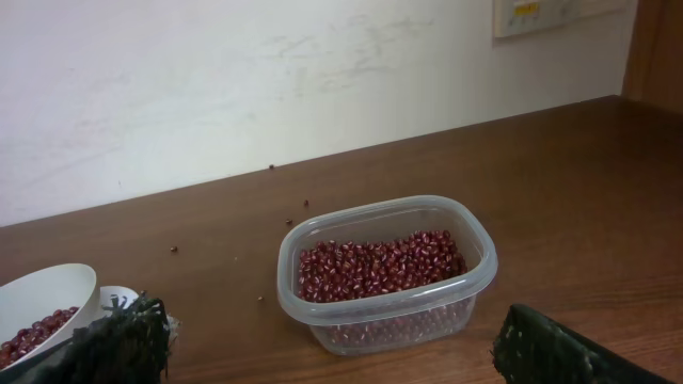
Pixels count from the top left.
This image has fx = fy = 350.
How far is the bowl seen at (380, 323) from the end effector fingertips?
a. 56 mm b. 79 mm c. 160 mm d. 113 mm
c.
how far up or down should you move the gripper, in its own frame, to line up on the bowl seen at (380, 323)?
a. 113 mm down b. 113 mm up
a.
